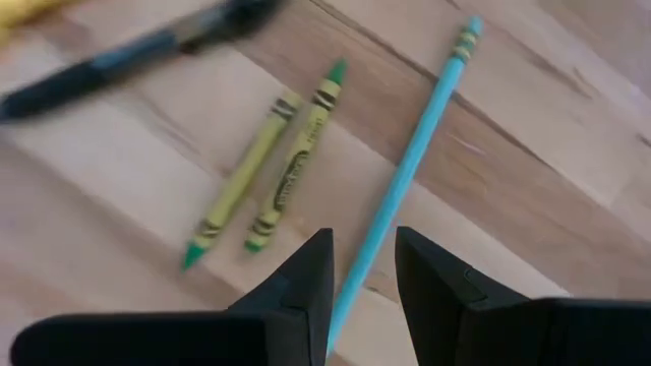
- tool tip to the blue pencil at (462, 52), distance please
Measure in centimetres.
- 10.3 cm
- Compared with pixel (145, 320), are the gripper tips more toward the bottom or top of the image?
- top
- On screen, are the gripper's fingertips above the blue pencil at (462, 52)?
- no
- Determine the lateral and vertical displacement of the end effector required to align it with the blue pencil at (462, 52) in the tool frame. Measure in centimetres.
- right: 5.0 cm and up: 6.0 cm
